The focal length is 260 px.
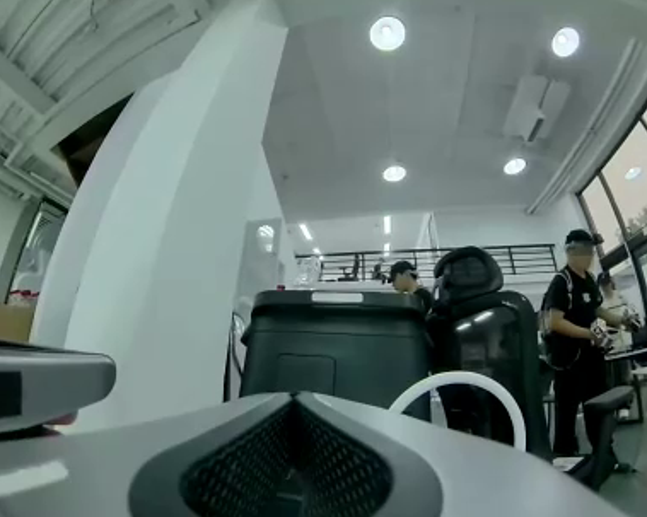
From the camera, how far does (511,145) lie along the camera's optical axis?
16.614 feet

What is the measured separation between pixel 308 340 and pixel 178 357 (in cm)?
37.6

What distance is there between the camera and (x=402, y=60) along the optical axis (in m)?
3.996

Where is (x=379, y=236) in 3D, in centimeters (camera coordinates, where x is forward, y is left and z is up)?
(707.1, -154.7, 61.1)

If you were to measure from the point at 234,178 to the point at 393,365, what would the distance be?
2.092ft

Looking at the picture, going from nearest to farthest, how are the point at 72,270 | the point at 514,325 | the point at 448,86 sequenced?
1. the point at 514,325
2. the point at 72,270
3. the point at 448,86

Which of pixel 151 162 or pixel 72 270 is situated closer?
pixel 151 162

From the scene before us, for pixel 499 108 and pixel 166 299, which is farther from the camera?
pixel 499 108

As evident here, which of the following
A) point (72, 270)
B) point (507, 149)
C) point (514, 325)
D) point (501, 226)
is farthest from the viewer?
point (501, 226)

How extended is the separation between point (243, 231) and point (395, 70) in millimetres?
5134

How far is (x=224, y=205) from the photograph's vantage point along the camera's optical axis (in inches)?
21.68

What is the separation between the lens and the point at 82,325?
1.079 ft

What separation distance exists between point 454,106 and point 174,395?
6135mm

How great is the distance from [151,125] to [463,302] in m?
0.999

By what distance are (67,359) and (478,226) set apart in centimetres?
752.7

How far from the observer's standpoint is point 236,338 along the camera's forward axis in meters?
1.088

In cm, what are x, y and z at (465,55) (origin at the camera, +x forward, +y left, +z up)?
(371.8, -259.1, 361.5)

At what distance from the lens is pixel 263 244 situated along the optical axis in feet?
6.712

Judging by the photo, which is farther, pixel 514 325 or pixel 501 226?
pixel 501 226

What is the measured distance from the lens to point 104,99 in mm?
1333

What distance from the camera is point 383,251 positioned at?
22.210 feet

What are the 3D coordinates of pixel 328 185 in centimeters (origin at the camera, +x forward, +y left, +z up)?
(657.4, -14.5, 189.3)

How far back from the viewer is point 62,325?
0.767 m
